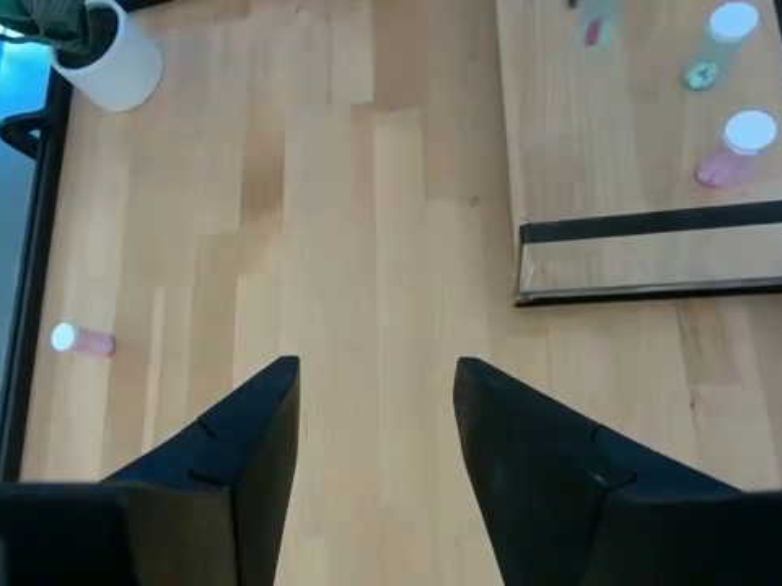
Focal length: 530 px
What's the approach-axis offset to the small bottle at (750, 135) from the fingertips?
Around 0.240 m to go.
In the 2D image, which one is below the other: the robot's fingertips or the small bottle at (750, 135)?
In the 2D image, the robot's fingertips are below the small bottle at (750, 135).
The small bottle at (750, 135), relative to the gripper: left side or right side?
Right!
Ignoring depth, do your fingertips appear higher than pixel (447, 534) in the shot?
Yes.
